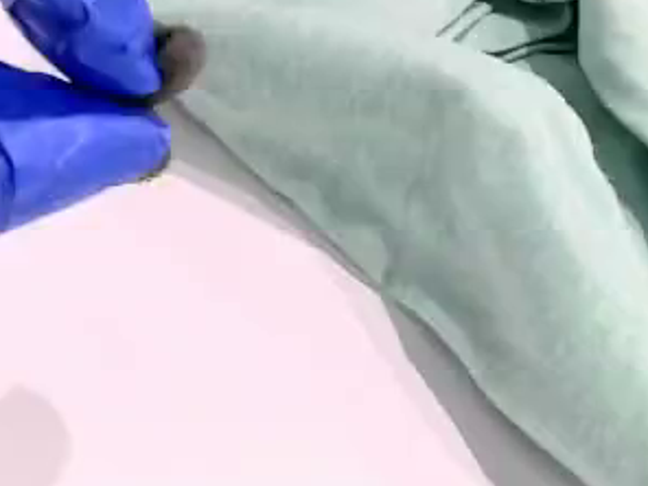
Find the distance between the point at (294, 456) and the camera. 14.2 centimetres
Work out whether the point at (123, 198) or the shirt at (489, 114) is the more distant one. the point at (123, 198)
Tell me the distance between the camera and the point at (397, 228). 16.4 centimetres
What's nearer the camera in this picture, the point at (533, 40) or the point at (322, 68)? the point at (322, 68)
